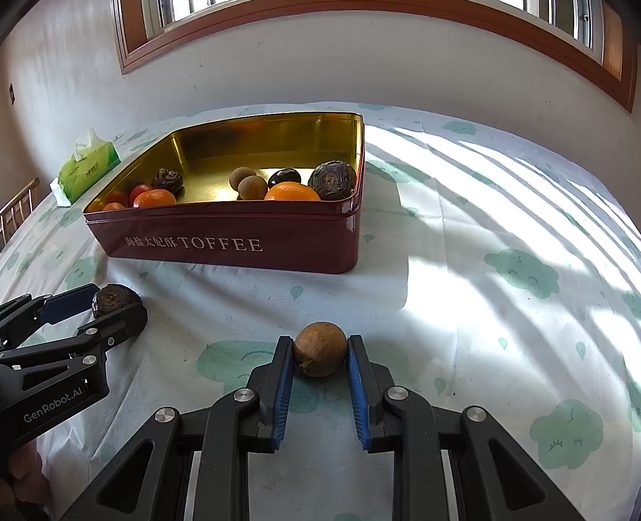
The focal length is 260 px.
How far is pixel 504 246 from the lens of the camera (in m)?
0.17

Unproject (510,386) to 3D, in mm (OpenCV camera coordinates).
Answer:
(102, 65, 101)

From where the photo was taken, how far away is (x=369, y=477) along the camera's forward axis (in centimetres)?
8.2

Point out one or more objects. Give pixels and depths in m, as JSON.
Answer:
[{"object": "brown longan", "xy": [320, 349], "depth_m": 0.105}]

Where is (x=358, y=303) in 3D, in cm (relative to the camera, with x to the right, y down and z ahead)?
(2.1, 2.4, 14.5)

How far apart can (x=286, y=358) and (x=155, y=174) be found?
11.02 inches

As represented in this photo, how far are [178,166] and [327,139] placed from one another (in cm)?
19.4

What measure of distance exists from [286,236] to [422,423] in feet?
0.37

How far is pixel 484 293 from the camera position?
0.14 m

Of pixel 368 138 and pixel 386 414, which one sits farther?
pixel 368 138

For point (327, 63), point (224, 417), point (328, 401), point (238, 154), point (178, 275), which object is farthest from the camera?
point (327, 63)

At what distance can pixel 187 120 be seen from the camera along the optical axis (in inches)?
18.75

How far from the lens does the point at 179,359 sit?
0.407ft

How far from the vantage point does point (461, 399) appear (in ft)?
0.34

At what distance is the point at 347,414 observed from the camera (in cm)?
10.4

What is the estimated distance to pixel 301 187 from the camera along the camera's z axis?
173 millimetres

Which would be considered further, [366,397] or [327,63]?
[327,63]

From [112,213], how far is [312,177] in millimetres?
158
